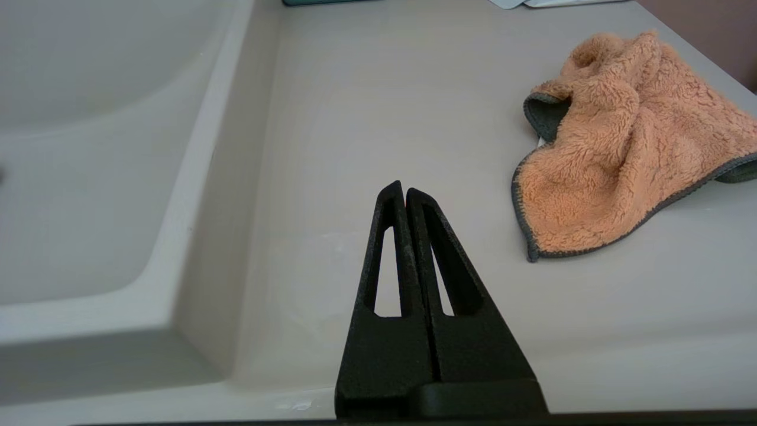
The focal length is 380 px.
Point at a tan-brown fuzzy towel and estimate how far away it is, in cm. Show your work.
Location: (627, 148)
Edges: (513, 180), (712, 89)
Apparent size = √((712 − 513)² + (180 − 89)²) = 219 px
Physical size ≈ 14.1 cm
Depth = focal length × physical size / apparent size = 380 × 14.1 / 219 = 24.5 cm
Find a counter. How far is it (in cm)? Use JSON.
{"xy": [414, 106], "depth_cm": 29.2}
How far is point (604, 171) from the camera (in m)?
0.226
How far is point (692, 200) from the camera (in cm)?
22.7
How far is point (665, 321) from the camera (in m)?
0.186
